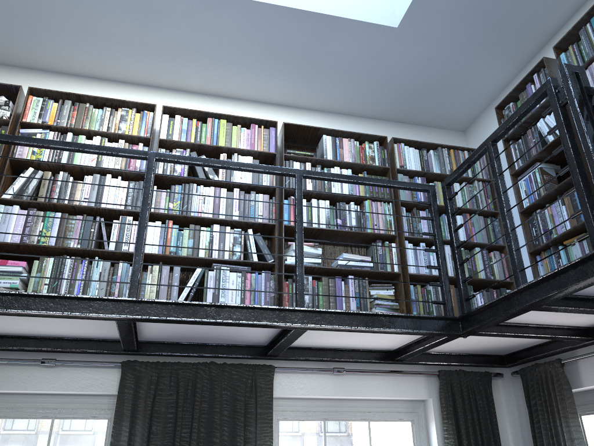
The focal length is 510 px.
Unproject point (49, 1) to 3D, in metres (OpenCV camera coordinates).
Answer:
(-1.62, -1.31, 3.37)

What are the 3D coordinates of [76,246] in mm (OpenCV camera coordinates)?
(-1358, 272, 3172)

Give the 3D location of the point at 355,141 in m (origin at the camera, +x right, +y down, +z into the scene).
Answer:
(0.47, -0.48, 4.06)

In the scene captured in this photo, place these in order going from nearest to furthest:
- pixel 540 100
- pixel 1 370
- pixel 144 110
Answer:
pixel 540 100 < pixel 1 370 < pixel 144 110

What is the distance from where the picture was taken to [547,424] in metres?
3.21

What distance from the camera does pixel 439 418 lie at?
351 centimetres

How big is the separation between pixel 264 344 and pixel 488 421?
5.26ft

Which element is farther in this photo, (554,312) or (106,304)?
(554,312)

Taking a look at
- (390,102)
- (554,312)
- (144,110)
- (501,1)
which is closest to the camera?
(554,312)

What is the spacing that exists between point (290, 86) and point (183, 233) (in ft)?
5.06

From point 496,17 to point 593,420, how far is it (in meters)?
2.69

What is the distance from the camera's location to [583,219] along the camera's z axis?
292cm

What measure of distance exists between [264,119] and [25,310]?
7.15ft

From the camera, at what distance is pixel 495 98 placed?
4.31m

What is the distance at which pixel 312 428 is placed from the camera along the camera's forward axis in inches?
134

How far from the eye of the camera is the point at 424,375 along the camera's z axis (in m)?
3.62

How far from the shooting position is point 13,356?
3.05 m

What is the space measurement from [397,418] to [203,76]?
9.52 feet

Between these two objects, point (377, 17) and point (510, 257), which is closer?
point (510, 257)

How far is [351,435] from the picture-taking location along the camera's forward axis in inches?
136

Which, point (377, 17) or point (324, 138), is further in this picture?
point (324, 138)

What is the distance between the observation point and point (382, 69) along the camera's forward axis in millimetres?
3985

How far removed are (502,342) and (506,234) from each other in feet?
3.86
